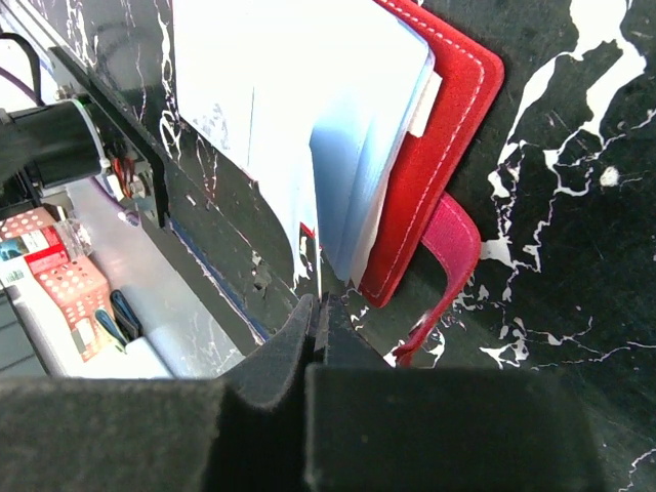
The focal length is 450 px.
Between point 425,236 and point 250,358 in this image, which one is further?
point 425,236

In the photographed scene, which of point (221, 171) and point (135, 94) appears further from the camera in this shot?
point (135, 94)

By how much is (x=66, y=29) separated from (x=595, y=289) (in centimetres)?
41.9

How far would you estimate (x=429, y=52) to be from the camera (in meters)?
0.113

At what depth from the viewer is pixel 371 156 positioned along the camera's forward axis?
13.7cm

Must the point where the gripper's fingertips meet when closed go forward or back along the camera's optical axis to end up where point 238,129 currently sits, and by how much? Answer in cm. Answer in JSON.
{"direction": "forward", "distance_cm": 5.2}

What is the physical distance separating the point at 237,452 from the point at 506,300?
109 millimetres

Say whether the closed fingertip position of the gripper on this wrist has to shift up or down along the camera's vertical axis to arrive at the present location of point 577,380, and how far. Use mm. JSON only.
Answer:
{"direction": "down", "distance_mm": 20}

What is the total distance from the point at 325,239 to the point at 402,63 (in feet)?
0.226

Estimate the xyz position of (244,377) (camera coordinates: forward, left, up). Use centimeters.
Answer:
(7.8, 1.5, -2.3)

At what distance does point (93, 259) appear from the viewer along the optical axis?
2.412 feet

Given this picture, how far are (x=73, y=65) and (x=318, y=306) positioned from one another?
373 mm

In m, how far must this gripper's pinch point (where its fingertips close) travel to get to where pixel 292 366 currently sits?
0.065

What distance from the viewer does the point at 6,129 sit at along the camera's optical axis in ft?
1.048

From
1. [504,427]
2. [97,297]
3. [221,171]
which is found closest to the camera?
[504,427]

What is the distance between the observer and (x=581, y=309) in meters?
0.116

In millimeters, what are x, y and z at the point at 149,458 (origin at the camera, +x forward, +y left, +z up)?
(30, 12, -14)

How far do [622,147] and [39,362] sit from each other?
259.1 centimetres

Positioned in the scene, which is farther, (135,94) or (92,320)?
(92,320)

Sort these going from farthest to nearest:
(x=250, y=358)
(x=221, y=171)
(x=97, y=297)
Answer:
(x=97, y=297) → (x=221, y=171) → (x=250, y=358)

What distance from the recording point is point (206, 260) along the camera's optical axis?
331 mm

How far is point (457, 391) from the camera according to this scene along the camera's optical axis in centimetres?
3.2

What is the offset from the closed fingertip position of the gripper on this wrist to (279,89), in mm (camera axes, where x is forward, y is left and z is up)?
(18, 16, 78)

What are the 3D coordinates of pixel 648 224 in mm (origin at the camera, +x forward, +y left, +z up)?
(96, -72, 5)

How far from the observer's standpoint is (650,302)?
0.102m

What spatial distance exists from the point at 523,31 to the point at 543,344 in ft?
0.285

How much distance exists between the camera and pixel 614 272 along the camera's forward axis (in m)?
0.106
